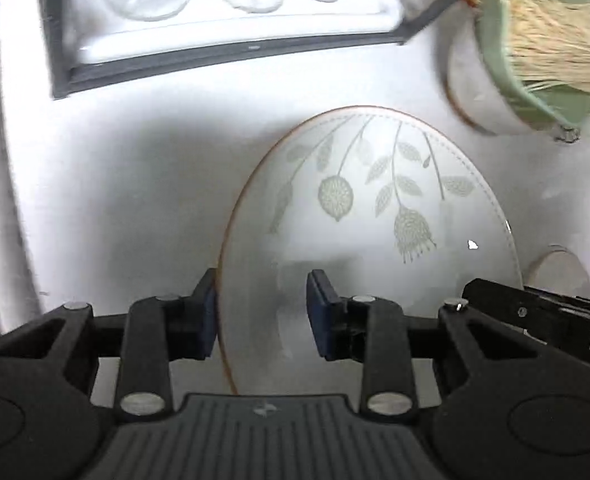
**Question:** How far into the scene is pixel column 311, row 434, counting from the camera?
**Answer:** roughly 2.3 in

**Question:** How far into the scene is the white counter located at column 134, row 188, counting from the camera?
**Answer:** roughly 8.4 in

**Question:** How far into the scene is the leaf-patterned plate located at column 372, row 216, counting from the camera?
**Answer:** roughly 8.3 in

**Question:** How far into the scene is pixel column 514, row 229, counting from the camera?
**Answer:** roughly 14.2 in

**Question:** How far into the scene is pixel column 482, row 382, counting from the camera?
**Answer:** roughly 2.7 in

**Question:** How far into the scene is pixel column 364, row 283, counting from the camera?
**Answer:** roughly 8.3 in

**Question:** Straight-line distance, the white counter located at column 134, row 188 to the leaf-patterned plate located at column 372, row 216?
**Answer:** roughly 4.9 in

